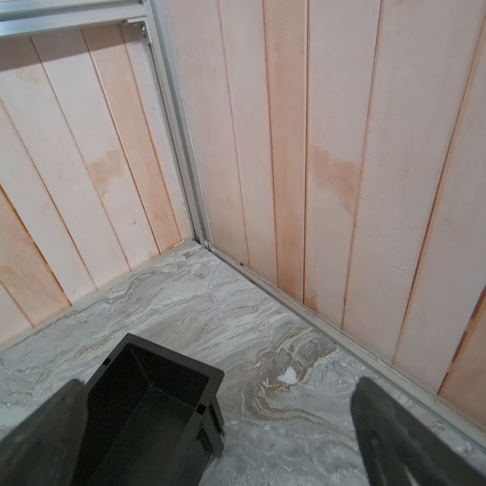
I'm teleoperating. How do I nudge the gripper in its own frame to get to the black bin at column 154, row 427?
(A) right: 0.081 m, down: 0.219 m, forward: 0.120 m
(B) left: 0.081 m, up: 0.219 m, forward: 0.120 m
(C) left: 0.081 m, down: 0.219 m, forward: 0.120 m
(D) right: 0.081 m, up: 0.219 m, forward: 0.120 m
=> C
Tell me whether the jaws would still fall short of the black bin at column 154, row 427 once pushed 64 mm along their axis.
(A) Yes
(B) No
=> A
